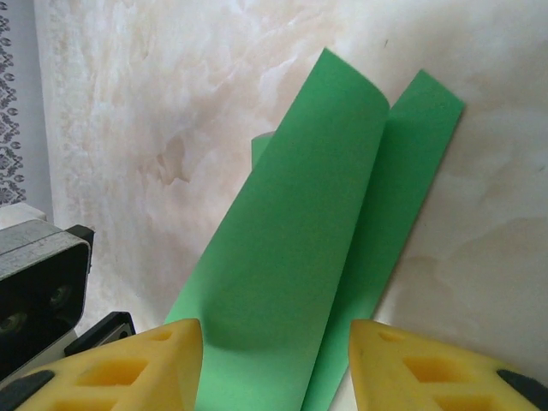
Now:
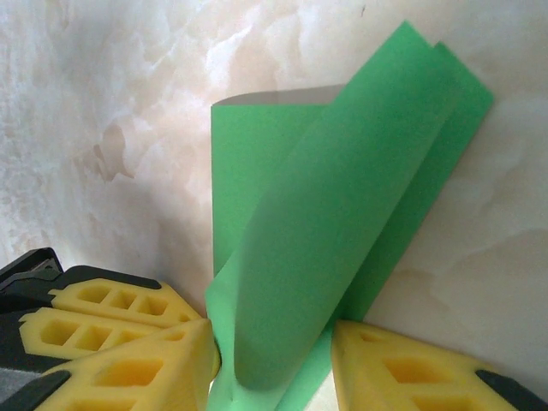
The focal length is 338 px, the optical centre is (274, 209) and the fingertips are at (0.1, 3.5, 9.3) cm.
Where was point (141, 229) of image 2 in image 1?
[191, 226]
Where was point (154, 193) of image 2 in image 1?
[205, 194]
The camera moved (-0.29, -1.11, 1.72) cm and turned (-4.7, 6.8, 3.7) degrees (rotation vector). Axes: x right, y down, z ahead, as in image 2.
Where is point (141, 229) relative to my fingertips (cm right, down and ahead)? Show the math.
In image 1: (191, 226)
Lens distortion: small
With the camera's turn undone = (191, 226) rotated by (4.7, -6.8, -3.7) degrees = (148, 205)
Parallax in y = 205 - 229 = -24 px
Pixels from centre = 205 - 209 = -4 px
Depth = (focal length · move down - pixels from centre · move ahead) / parallax = (338 · (-1.11) - (-4) · 1.72) / (-24) = (-375.18 - (-6.88)) / (-24) = -368.3 / (-24) = 15.3 cm
Right of the camera = (x - centre x) · depth / focal length = (141 - 274) · 15.3 / 338 = -6.0 cm
Down from the camera = (y - centre y) · depth / focal length = (229 - 209) · 15.3 / 338 = 0.9 cm
Offset = (right, down, depth) - fingertips = (-6.0, 0.9, 15.3) - (0.1, 3.5, 9.3) = (-6.1, -2.6, 6.0) cm
Between the fingers? no
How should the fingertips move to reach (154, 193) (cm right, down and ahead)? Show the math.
In image 1: (205, 194)
Lens distortion: small
With the camera's turn undone = (205, 194) rotated by (4.7, -6.8, -3.7) degrees = (160, 171)
Parallax in y = 171 - 193 = -22 px
Pixels from centre = 171 - 209 = -38 px
Depth = (focal length · move down - pixels from centre · move ahead) / parallax = (338 · (-1.11) - (-38) · 1.72) / (-22) = (-375.18 - (-65.36)) / (-22) = -309.82 / (-22) = 14.1 cm
Right of the camera = (x - centre x) · depth / focal length = (154 - 274) · 14.1 / 338 = -5.0 cm
Down from the camera = (y - centre y) · depth / focal length = (193 - 209) · 14.1 / 338 = -0.7 cm
Offset = (right, down, depth) - fingertips = (-5.0, -0.7, 14.1) - (0.1, 3.5, 9.3) = (-5.1, -4.2, 4.8) cm
Between the fingers? no
